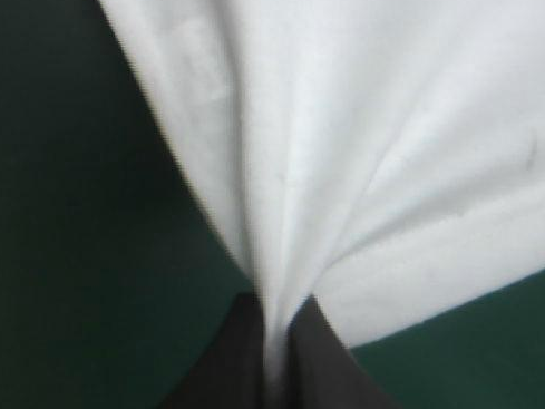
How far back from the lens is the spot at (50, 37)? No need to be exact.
8 inches

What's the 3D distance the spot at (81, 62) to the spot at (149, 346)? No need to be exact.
4 inches

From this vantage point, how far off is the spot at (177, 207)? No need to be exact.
8 inches

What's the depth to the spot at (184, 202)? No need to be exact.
8 inches

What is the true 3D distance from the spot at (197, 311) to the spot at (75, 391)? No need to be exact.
2 inches

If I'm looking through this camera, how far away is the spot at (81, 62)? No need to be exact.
8 inches

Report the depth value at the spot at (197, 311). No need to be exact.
9 inches

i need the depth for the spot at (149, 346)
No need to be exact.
9 inches

